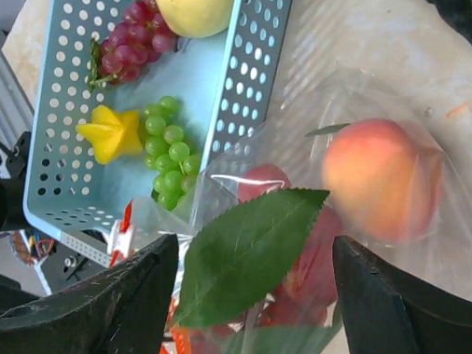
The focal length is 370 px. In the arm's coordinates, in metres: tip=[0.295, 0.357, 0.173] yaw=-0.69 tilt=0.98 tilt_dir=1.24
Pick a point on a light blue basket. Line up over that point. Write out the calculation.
Light blue basket: pixel (221, 77)
Where the gripper would land: (256, 237)
Gap right in the picture ≈ -0.065 m
Gap up in the picture ≈ 0.095 m
Picture right, in the arm's axes = (cos(yaw), sin(yaw)) = (cos(-0.69), sin(-0.69)) = (0.771, -0.637)
Picture up, in the arm's axes = (-sin(yaw), cos(yaw)) = (0.637, 0.771)
Move = gap right × picture right + gap up × picture up = -0.065 × (0.771, -0.637) + 0.095 × (0.637, 0.771) = (0.010, 0.115) m
Goal = tip + move = (0.295, 0.357) + (0.010, 0.115) = (0.305, 0.472) m
Length of the move = √(0.010² + 0.115²) = 0.115 m
Lined up to begin with (within 0.02 m)? 0.115 ≥ 0.02, so no
